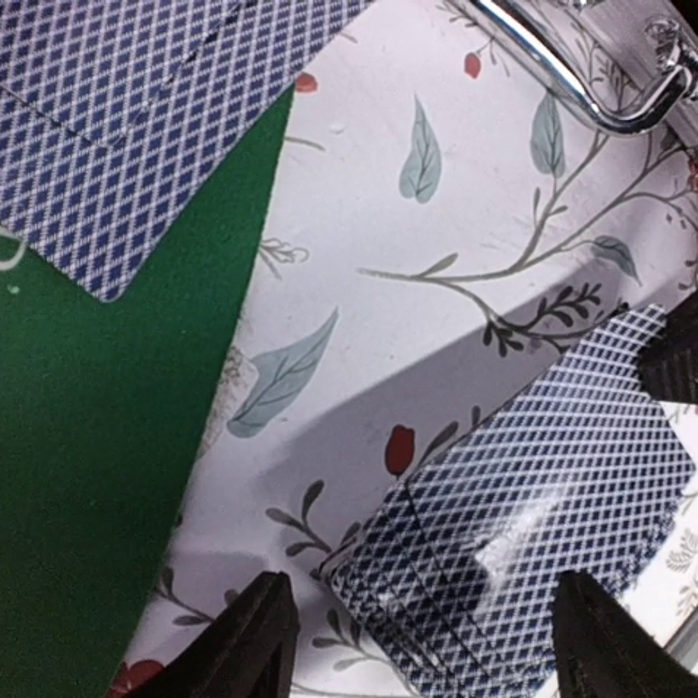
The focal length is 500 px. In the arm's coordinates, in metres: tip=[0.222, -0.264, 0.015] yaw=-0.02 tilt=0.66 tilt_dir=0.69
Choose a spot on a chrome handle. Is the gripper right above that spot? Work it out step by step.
Chrome handle: at (684, 79)
Going straight down, the gripper lands at: (414, 589)
Offset right in the picture: about 0.091 m
Offset up in the picture: about 0.135 m
Picture right, in the arm's axes = (cos(yaw), sin(yaw)) = (cos(-0.02), sin(-0.02)) = (1.000, -0.020)
Picture up, in the arm's axes = (-sin(yaw), cos(yaw)) = (0.020, 1.000)
Move = offset right * picture right + offset up * picture up = 0.091 * (1.000, -0.020) + 0.135 * (0.020, 1.000) = (0.094, 0.133) m
Goal = tip + move = (0.222, -0.264) + (0.094, 0.133) = (0.316, -0.131) m
Length of the move = sqrt(0.094^2 + 0.133^2) = 0.163 m
Lined up (within 0.02 m)? 0.163 >= 0.02, so no
